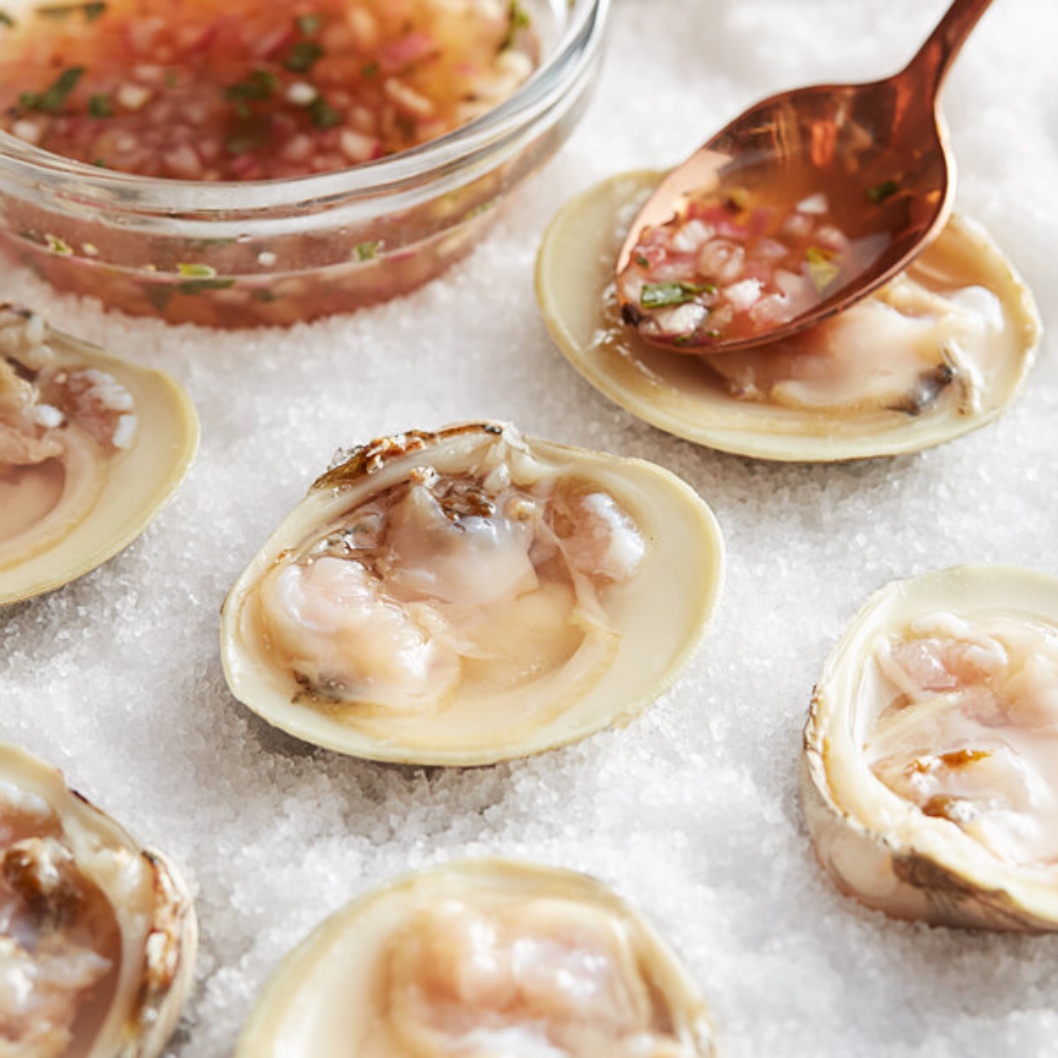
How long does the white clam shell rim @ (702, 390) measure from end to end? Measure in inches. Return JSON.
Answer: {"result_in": 2.5}
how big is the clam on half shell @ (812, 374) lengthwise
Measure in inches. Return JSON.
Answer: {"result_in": 2.5}
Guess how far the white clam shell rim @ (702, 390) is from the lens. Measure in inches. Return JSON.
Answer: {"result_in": 10.9}
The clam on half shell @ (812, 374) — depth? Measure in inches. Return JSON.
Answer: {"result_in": 10.9}
